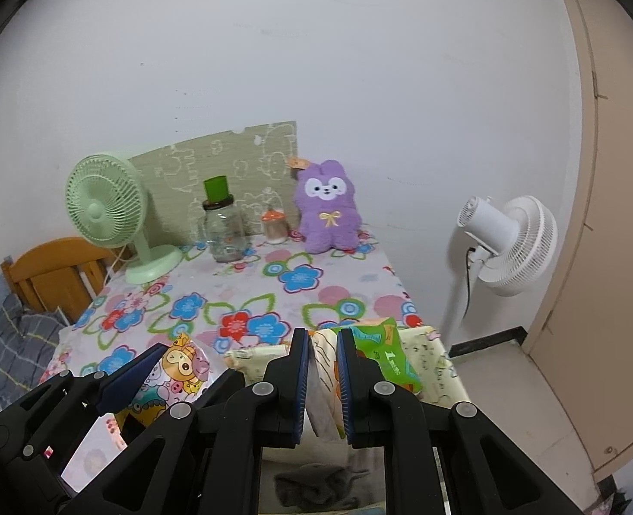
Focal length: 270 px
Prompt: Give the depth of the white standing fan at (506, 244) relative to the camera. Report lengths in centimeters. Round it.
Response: 55

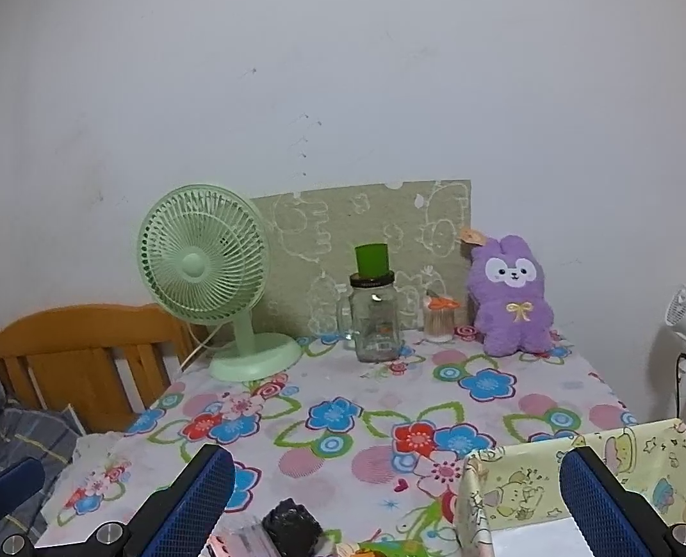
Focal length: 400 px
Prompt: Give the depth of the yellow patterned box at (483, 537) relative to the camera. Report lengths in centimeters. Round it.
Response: 17

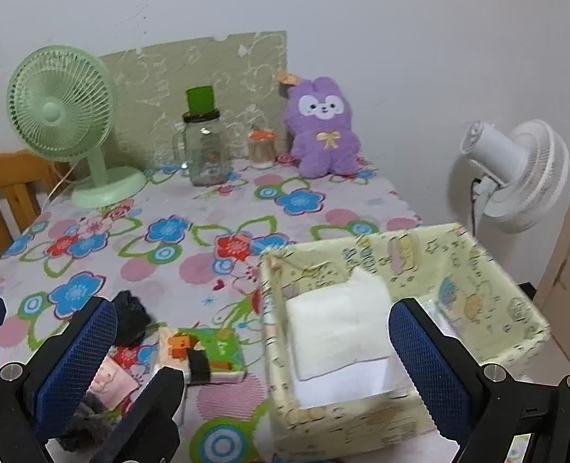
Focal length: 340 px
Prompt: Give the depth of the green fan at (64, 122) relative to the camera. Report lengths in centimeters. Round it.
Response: 45

